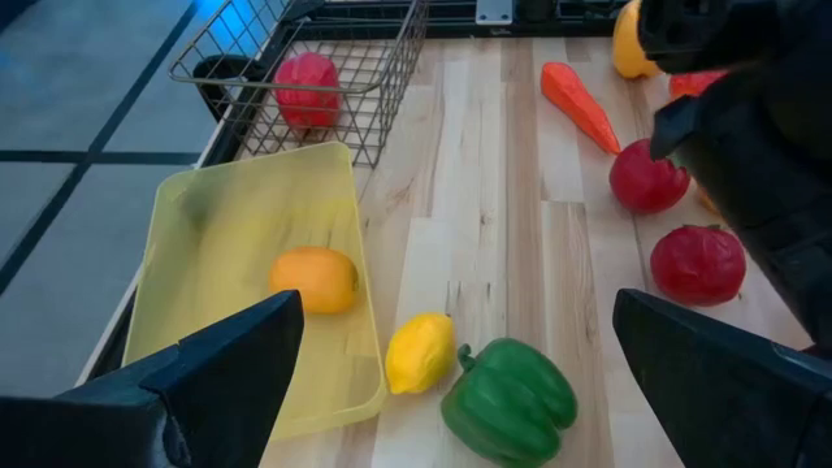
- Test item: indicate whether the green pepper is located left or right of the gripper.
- Right
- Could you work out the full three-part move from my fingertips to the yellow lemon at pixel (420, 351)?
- 10 mm to the left / 130 mm down / 169 mm forward
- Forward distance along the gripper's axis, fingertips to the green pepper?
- 115 mm
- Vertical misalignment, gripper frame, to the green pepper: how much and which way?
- 132 mm down
